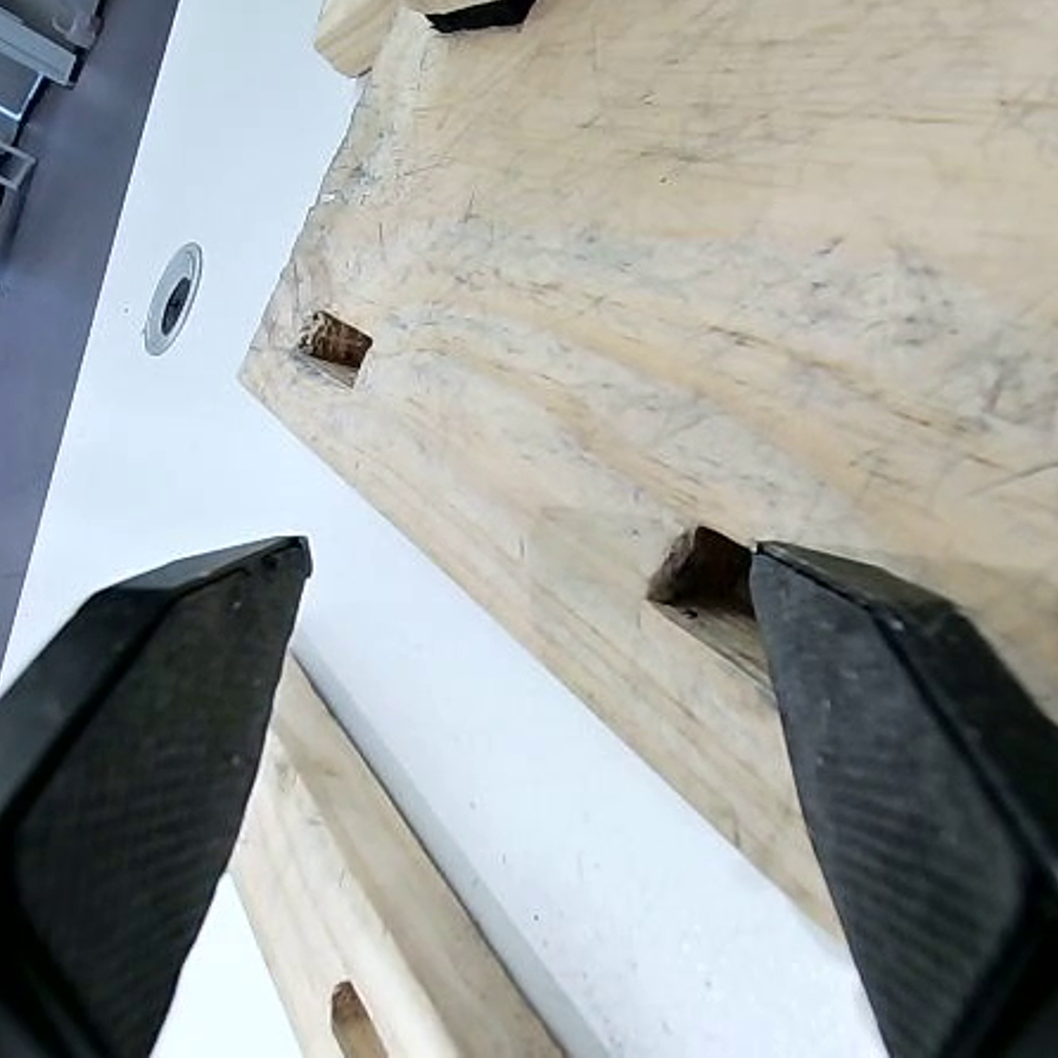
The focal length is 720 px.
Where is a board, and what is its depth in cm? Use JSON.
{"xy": [385, 969], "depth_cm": 12.6}
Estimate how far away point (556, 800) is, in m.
0.14
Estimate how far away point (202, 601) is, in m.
0.07
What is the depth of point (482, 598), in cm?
12.3
